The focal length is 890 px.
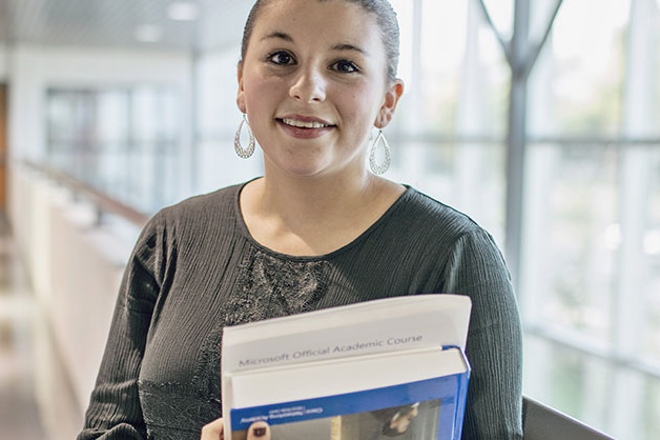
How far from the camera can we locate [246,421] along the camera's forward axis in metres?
1.01

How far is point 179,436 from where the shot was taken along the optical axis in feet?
4.66

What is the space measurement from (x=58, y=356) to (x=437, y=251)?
18.3ft

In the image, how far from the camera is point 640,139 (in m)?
7.54

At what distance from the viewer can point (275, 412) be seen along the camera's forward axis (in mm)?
1008

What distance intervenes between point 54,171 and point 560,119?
5.02m

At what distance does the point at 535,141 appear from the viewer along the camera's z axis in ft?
29.2

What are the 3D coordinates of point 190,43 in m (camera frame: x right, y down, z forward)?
(-2.77, -3.50, 17.77)

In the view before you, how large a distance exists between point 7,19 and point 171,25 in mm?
2641

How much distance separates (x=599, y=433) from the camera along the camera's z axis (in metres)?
1.08

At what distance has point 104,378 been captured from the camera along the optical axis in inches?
58.4

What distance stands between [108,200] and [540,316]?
621 centimetres

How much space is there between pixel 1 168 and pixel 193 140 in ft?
14.6

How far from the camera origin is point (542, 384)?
876cm

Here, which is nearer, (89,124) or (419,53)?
(419,53)

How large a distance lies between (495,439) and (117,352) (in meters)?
0.65

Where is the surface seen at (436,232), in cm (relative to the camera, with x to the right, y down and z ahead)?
(16, 2, 132)

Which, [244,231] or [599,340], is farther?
[599,340]

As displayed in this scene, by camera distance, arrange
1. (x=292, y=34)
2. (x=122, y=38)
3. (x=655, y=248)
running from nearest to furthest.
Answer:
(x=292, y=34) → (x=655, y=248) → (x=122, y=38)

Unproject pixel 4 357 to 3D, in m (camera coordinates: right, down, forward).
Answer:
(-2.33, 0.98, 6.36)

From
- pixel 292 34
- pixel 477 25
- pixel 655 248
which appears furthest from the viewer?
pixel 477 25

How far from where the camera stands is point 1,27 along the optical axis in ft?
50.6

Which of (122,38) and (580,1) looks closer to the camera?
(580,1)
